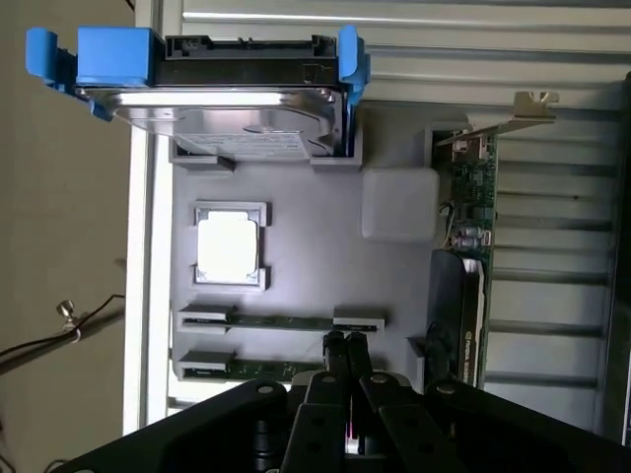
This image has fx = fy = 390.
Can you estimate how far the blue caddy seen at 116,56 is from the point at 508,201 in cm?
26.3 cm.
camera distance: the point at 542,422 less than the point at 294,250?
Yes.
In three-dimensional space, how far apart are the point at 298,21 and the silver processor chip seen at 230,246 in cm?
17.7 cm.
distance from camera to the point at 597,19 in cm?
27.4 cm.
Which one is closer up, the point at 81,17 or the upright green expansion card?
The upright green expansion card.
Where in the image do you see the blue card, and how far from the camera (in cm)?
This image doesn't seem to have a blue card in it.
